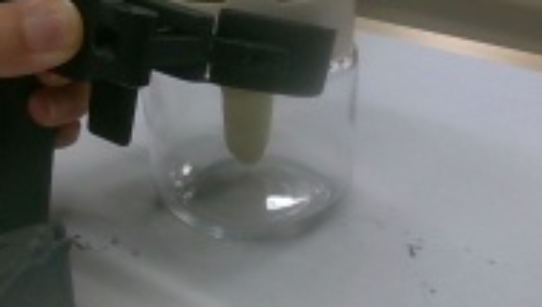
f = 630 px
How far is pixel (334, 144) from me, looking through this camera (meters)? 0.244 meters
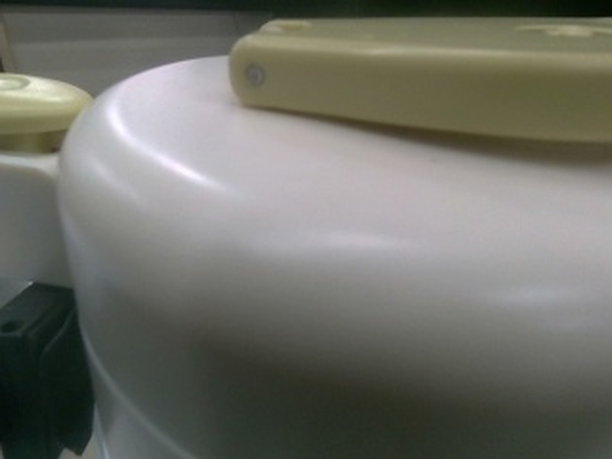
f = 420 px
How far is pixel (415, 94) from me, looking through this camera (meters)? 0.064 meters
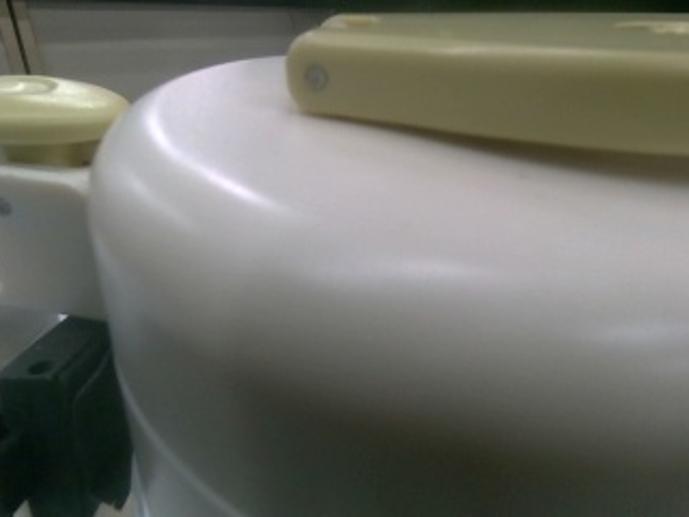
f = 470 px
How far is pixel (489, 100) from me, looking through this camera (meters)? 0.063 meters
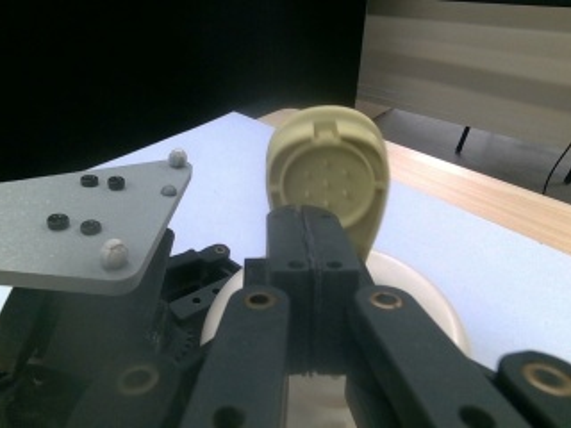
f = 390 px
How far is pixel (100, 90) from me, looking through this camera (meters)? 0.676 meters
